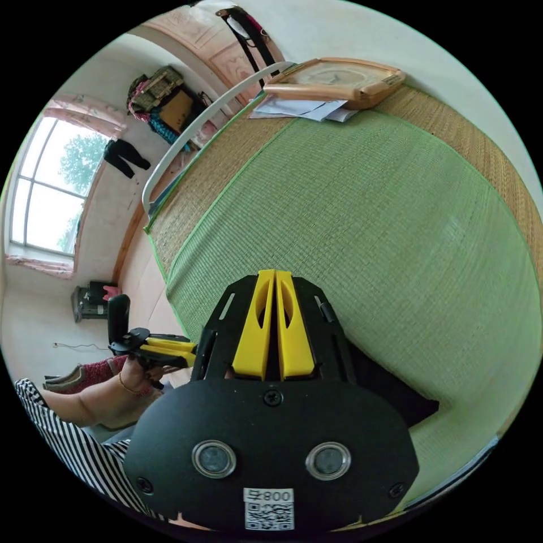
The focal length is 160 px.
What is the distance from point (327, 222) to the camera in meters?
0.262

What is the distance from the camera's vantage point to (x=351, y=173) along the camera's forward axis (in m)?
0.247

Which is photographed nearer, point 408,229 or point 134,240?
point 408,229

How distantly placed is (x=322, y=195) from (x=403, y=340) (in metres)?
0.294

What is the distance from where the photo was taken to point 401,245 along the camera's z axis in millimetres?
206

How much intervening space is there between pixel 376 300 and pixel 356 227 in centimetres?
12.5

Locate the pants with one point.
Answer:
[396,390]

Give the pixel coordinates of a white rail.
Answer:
(175, 148)

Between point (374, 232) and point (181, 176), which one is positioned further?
point (181, 176)

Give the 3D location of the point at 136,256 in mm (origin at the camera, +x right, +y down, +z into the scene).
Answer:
(-2401, -391, 2145)

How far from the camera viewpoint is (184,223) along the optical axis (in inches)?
16.70

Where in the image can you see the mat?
(367, 226)

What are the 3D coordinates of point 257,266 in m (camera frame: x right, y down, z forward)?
(-0.031, -0.025, 0.305)

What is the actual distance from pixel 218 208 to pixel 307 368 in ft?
1.340

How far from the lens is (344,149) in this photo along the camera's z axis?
0.833ft

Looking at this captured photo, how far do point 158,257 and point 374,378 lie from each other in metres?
0.672

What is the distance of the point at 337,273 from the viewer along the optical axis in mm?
248

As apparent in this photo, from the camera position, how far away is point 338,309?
0.241 metres

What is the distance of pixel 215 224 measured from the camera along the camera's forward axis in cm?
36.5

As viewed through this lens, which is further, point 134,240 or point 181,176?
point 134,240
